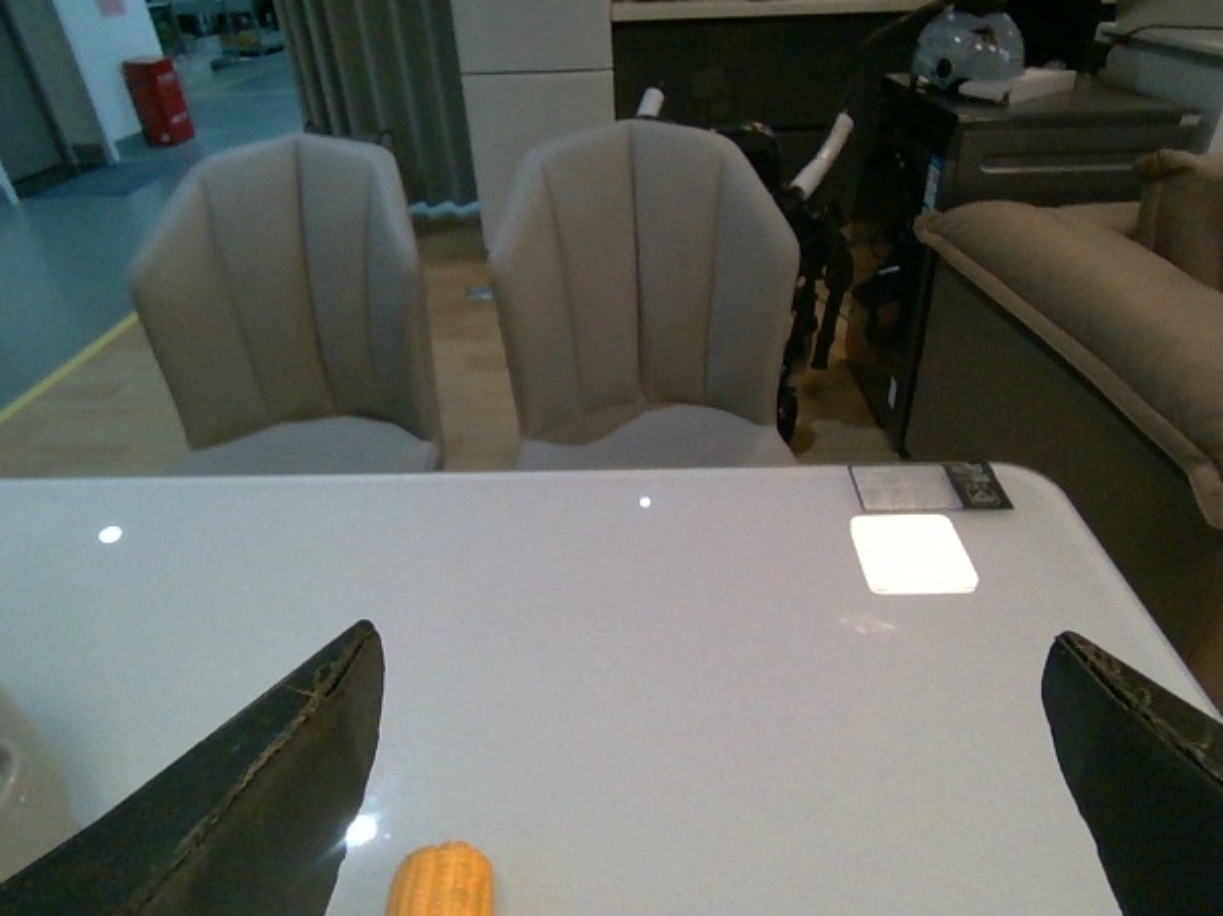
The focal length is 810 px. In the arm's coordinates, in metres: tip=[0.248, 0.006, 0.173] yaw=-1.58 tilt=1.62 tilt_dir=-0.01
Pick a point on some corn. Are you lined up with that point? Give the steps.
Corn: at (440, 890)
Spot straight below the gripper: below the picture
Gap right in the picture ≈ -0.114 m
Gap up in the picture ≈ 0.164 m
Picture right, in the arm's axes = (cos(yaw), sin(yaw)) = (cos(-1.58), sin(-1.58)) = (-0.009, -1.000)
Picture up, in the arm's axes = (-sin(yaw), cos(yaw)) = (1.000, -0.009)
Move = gap right × picture right + gap up × picture up = -0.114 × (-0.009, -1.000) + 0.164 × (1.000, -0.009) = (0.165, 0.113) m
Goal = tip + move = (0.248, 0.006) + (0.165, 0.113) = (0.413, 0.119) m
Length of the move = √(0.165² + 0.113²) = 0.200 m
Lined up (within 0.02 m)? 0.200 ≥ 0.02, so no
